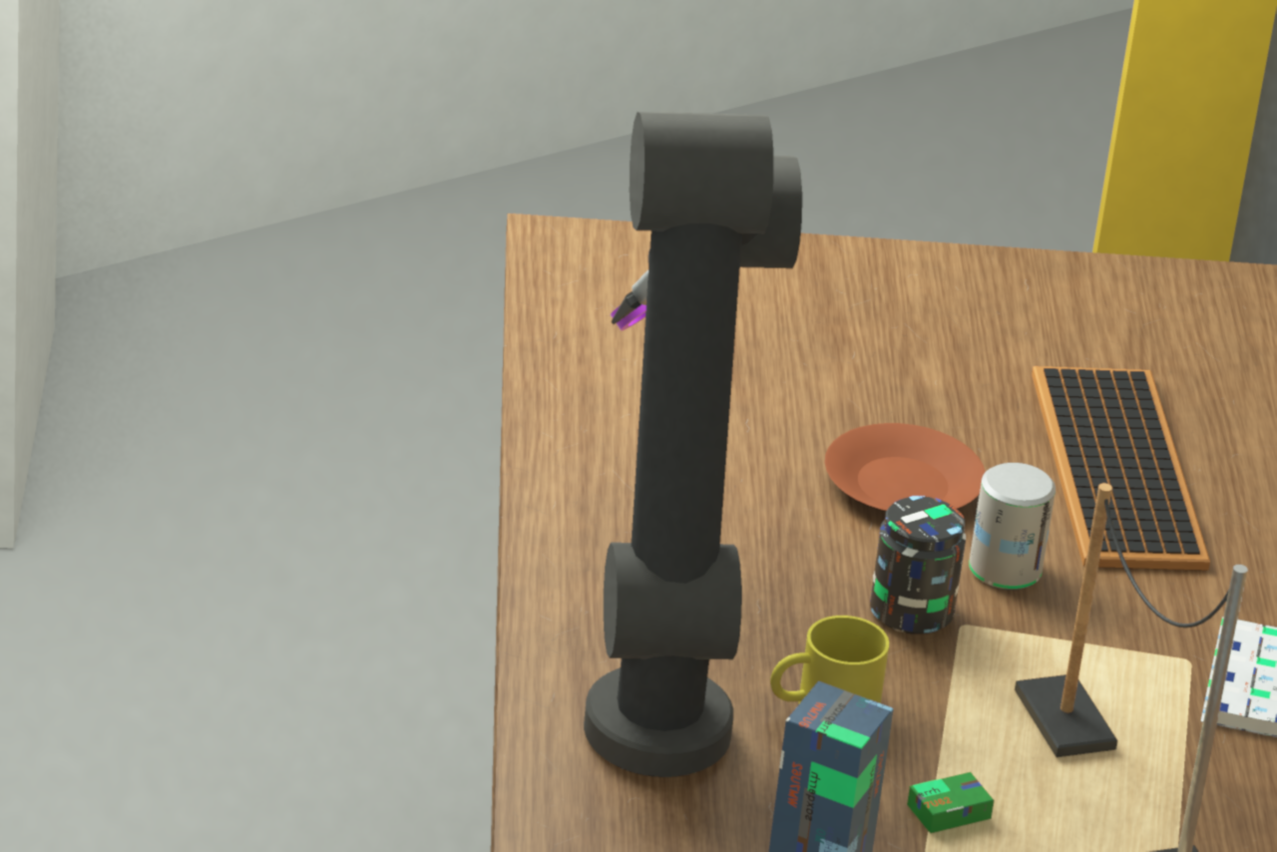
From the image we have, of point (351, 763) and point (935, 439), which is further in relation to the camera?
point (351, 763)

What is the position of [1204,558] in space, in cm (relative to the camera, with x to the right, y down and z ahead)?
(57.5, 13.4, 445.1)

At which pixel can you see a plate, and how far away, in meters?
[903, 465], 4.565 meters

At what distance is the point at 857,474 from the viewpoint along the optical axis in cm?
454.2

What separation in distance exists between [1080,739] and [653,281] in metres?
0.64

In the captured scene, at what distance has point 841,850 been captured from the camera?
3.86 metres

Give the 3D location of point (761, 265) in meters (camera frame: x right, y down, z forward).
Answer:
(0.116, -0.151, 4.131)

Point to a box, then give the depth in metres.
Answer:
[950,802], 4.062 metres

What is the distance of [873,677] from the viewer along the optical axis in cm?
415.8

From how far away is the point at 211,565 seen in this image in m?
5.91

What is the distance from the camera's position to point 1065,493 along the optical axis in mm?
4538

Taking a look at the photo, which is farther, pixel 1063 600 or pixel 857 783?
pixel 1063 600

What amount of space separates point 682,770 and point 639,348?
29.43 inches

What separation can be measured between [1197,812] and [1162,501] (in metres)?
0.64

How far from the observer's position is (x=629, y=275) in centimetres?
484.2

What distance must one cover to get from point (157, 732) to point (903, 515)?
159.7cm

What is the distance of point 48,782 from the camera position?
5487 mm

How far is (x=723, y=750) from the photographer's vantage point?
4121 mm

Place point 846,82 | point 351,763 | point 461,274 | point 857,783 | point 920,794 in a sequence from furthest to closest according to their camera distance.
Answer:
point 846,82 → point 461,274 → point 351,763 → point 920,794 → point 857,783
